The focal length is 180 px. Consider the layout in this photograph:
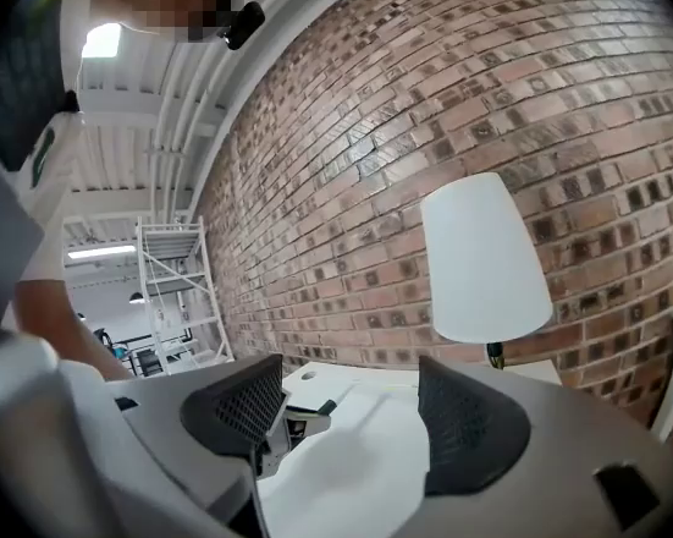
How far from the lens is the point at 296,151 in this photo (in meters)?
0.651

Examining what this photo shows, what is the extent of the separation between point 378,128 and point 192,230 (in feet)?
6.131

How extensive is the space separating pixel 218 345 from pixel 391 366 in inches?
90.29

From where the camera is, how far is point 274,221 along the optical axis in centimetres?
79.6

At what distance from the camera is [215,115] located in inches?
49.23

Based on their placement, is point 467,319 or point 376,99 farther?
point 376,99

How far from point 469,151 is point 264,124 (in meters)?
0.966

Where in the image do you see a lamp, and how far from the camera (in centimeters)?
(483, 259), 15.3 centimeters

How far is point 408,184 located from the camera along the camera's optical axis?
40.7cm

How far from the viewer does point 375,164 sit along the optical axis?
455 millimetres

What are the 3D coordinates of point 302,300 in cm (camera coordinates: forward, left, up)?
(73.6, 13.8, -12.6)

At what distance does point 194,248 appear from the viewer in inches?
76.08

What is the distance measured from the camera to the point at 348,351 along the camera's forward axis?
24.08 inches

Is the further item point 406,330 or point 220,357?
point 220,357

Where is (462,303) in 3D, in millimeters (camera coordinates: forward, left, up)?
(169, -132, -37)

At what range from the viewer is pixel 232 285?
49.56 inches

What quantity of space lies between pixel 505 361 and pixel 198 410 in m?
0.530

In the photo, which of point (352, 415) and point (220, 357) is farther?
point (220, 357)
